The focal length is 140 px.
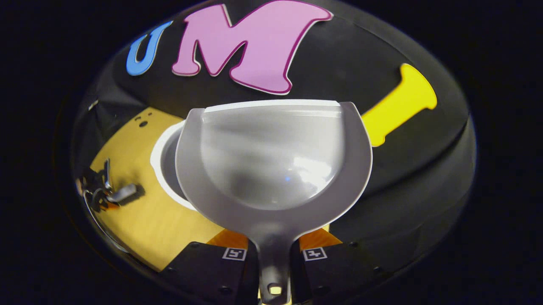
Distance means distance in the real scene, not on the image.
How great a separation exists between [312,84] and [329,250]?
320 mm

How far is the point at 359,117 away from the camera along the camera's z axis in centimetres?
12.5

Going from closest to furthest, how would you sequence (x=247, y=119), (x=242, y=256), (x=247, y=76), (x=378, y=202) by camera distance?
(x=242, y=256)
(x=247, y=119)
(x=247, y=76)
(x=378, y=202)

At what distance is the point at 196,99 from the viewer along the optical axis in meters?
0.374

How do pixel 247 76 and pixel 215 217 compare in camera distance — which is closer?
pixel 215 217

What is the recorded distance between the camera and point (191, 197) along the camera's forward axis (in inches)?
4.08

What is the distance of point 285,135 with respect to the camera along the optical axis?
0.148 m

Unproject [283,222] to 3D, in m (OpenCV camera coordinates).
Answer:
(0.010, 0.069, 0.111)

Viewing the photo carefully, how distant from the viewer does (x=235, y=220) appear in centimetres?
10.7

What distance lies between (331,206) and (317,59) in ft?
0.959

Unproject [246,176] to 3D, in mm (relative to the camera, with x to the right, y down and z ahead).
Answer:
(-29, 26, 145)

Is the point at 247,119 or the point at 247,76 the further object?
the point at 247,76

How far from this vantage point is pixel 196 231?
288 mm

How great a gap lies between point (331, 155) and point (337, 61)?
0.231 meters

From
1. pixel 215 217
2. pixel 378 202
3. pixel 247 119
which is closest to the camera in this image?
pixel 215 217

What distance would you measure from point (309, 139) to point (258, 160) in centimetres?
6.2

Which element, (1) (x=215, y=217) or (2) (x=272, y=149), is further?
(2) (x=272, y=149)

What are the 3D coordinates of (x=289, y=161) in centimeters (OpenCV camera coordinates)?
(1.9, 0.7, 14.6)

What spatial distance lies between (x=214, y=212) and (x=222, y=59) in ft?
1.163

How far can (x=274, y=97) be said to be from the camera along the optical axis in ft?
1.026

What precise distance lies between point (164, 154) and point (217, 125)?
0.152 metres

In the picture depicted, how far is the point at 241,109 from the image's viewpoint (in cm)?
14.6

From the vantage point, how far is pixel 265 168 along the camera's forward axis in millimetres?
146
